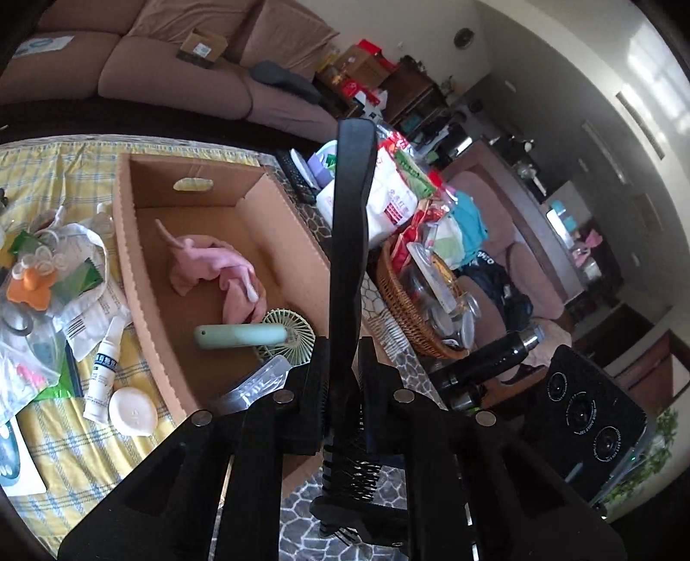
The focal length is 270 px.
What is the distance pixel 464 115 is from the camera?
2.498m

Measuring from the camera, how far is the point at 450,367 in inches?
23.95

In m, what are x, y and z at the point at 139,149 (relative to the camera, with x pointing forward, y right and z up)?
(0.314, -0.345, 0.217)

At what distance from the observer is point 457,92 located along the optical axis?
8.647 ft

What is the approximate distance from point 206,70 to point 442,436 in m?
1.117

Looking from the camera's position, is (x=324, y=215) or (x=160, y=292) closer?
(x=160, y=292)

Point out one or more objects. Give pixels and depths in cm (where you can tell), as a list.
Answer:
- full wicker basket [400, 302]: 49.4 cm
- white tube [101, 375]
- box [129, 241]: 16.5 cm
- round white lid [131, 411]

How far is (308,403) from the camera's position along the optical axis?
0.263ft

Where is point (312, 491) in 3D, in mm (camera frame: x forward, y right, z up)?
(231, -34, -243)

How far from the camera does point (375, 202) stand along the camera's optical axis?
57.4 cm

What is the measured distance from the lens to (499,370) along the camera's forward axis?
0.528 meters

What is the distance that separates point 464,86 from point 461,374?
3.750m

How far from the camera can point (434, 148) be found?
9.457 feet

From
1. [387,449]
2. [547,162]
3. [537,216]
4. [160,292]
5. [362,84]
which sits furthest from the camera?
[547,162]

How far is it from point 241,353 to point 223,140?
96.0 cm

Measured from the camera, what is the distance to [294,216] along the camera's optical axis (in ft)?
1.155

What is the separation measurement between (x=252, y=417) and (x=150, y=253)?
0.948 feet

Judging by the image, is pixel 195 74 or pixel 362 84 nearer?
pixel 195 74
